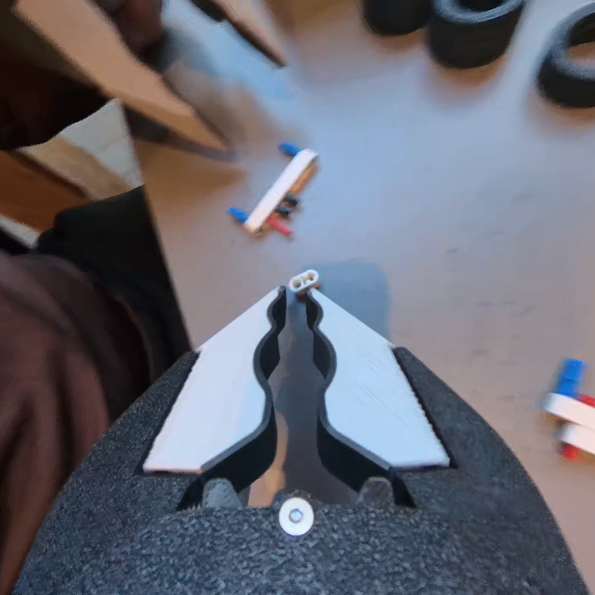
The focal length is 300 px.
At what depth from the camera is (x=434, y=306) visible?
143mm

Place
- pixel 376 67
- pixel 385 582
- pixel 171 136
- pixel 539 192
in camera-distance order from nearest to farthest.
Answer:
pixel 385 582
pixel 539 192
pixel 376 67
pixel 171 136

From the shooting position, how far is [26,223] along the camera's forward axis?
73.3 centimetres

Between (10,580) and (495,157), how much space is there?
347 millimetres

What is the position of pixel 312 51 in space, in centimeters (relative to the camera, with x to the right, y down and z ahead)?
(0.9, -15.0, 20.1)

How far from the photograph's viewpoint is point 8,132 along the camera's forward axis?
10.99 inches

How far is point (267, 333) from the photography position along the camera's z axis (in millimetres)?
102

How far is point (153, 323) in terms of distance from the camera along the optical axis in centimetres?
28.6

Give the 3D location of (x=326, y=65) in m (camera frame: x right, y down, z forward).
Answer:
(0.018, -0.138, 0.195)

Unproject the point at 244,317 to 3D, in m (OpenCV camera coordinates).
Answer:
(-0.019, 0.008, 0.112)

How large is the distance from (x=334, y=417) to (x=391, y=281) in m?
0.10

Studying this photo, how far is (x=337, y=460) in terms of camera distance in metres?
0.07

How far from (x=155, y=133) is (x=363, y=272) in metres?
0.17

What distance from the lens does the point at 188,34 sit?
0.766 ft

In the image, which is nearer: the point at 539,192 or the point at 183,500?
the point at 183,500

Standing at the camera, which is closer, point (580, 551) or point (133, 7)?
point (580, 551)

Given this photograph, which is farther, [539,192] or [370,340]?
[539,192]

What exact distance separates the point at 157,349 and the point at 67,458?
4.09 inches

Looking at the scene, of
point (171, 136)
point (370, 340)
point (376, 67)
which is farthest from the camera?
point (171, 136)

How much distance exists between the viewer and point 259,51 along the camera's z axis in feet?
0.54

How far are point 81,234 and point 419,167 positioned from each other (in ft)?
1.16

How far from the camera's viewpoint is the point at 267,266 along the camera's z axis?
0.561 feet

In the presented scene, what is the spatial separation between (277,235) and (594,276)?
147 millimetres
